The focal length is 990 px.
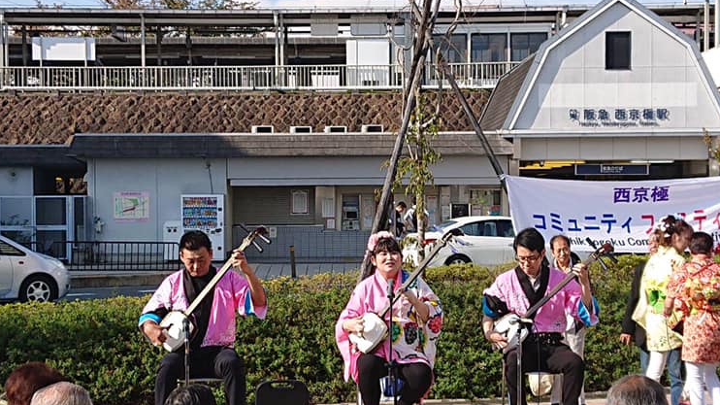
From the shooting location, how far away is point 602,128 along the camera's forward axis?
24.4m

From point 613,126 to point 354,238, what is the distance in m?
7.47

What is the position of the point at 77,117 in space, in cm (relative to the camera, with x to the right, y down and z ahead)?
(-844, -255, 2950)

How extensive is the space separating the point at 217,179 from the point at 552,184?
58.7 feet

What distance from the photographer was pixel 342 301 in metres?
8.88

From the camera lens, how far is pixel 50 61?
33.2 metres

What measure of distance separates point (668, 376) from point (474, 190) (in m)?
17.6

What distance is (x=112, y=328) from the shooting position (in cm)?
841

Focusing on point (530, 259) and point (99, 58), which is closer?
point (530, 259)

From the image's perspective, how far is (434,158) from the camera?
11680 mm

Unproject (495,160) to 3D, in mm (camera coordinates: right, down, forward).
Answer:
(1583, -488, 11573)

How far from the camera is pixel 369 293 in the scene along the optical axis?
6777 mm

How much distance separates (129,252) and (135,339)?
55.4 ft

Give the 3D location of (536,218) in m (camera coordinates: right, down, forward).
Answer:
(1.54, 0.14, 8.63)

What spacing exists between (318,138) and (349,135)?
2.67ft

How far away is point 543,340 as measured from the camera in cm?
687

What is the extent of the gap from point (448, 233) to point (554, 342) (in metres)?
1.25

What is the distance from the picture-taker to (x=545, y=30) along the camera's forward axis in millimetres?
32980

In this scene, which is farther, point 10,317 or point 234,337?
point 10,317

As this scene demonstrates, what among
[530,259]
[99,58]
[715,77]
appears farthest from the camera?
[99,58]

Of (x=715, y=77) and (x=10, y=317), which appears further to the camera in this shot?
(x=715, y=77)

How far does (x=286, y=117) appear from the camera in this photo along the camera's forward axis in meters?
30.1

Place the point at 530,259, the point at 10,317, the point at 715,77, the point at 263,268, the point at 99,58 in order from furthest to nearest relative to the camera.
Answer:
the point at 99,58, the point at 715,77, the point at 263,268, the point at 10,317, the point at 530,259
